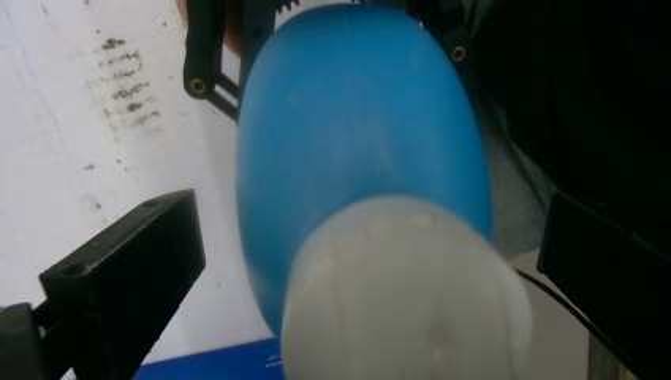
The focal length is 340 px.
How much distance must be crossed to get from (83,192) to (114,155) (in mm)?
40

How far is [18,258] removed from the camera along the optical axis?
0.280m

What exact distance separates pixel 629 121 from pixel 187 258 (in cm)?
35.2

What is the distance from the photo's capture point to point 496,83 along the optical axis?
352mm

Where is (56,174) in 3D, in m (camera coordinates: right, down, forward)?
(-0.218, -0.012, 0.266)

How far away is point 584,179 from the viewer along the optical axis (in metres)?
0.339

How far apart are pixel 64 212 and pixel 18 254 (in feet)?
0.177

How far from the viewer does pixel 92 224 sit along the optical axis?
27.7 cm

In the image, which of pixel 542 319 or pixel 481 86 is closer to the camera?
pixel 481 86

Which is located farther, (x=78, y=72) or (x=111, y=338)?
(x=78, y=72)

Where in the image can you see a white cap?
(404,298)

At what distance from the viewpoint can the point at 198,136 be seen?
0.267 m

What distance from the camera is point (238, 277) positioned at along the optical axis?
298 mm

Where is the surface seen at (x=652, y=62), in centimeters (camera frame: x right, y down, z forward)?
(24.0, -9.7, 25.8)

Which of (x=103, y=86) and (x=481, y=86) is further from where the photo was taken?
(x=481, y=86)

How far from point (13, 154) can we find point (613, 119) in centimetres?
48.5

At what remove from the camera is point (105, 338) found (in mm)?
62

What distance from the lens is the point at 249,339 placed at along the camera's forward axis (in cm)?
31.3
